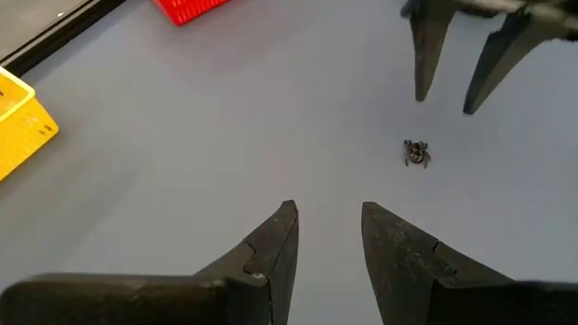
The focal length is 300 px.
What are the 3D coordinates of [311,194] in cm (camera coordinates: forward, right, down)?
(28.3, 2.1, 3.0)

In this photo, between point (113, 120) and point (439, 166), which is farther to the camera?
point (113, 120)

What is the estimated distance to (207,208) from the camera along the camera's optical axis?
0.280 meters

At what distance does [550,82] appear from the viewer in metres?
0.331

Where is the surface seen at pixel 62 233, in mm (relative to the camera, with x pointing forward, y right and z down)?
(274, -206, 64)

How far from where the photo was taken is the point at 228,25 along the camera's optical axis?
0.387 m

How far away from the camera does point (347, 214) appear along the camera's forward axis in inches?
10.77

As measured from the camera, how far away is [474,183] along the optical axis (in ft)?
0.926

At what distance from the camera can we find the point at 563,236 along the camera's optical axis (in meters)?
0.258

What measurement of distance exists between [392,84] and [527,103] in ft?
0.472

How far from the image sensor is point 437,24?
0.216 metres

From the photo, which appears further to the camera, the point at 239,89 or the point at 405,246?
the point at 239,89

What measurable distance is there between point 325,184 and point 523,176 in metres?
0.190

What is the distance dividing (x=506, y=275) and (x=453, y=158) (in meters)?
0.111

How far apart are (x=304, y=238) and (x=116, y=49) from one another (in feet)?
1.068

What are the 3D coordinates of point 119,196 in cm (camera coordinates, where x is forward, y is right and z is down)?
(28.8, -16.2, 3.3)

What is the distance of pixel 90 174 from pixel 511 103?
0.444 meters

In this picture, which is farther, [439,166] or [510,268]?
[439,166]

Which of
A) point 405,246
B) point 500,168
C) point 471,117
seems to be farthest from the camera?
point 471,117

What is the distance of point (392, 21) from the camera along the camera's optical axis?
381 mm

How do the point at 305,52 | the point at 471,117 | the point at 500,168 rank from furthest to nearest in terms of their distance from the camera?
the point at 305,52 > the point at 471,117 > the point at 500,168

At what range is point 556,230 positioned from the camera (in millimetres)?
261

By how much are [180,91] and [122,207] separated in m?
0.140
